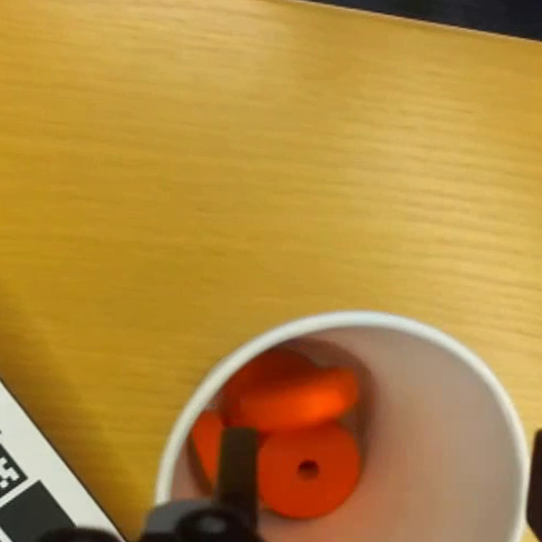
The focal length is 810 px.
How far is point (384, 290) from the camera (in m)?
0.29
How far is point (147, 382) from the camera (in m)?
0.29
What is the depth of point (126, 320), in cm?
28.3
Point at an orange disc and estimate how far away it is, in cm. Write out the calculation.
Position in the image: (308, 460)
Edges: (301, 430), (316, 516)
Size in pixels = √((316 - 301)² + (516 - 430)²) = 87 px
Physical size ≈ 3.0 cm
Distance = focal length × physical size / size in pixels = 810 × 3.0 / 87 = 27.9 cm
